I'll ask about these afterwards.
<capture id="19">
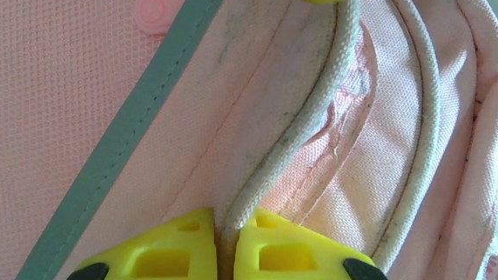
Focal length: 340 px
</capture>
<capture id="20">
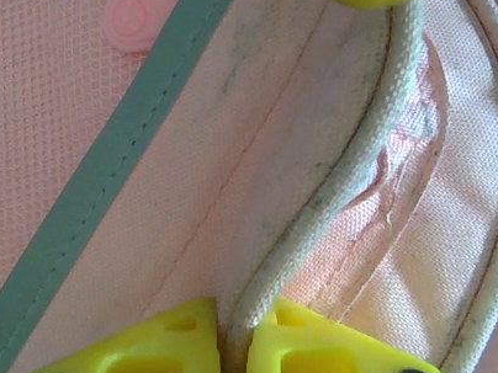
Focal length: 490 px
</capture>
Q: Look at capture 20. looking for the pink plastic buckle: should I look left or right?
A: left
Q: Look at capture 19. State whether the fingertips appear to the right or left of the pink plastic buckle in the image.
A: right
